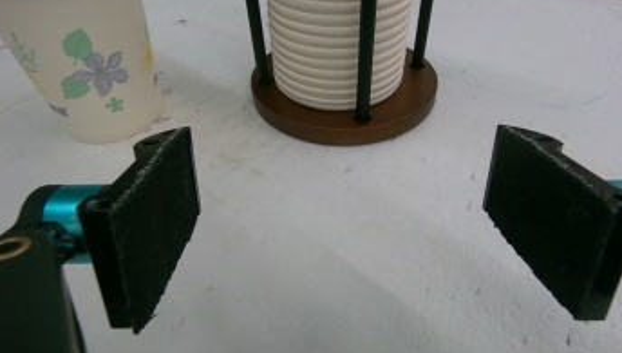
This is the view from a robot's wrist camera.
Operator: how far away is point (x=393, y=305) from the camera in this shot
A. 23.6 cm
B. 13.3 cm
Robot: B
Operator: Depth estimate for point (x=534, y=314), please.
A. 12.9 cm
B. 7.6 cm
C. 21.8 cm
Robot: A
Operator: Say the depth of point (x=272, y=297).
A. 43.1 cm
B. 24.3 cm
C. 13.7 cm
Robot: C
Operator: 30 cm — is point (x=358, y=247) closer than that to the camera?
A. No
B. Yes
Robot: B
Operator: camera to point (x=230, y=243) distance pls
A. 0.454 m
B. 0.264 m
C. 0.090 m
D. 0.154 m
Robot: D
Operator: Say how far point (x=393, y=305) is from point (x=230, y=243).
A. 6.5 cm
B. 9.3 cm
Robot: A
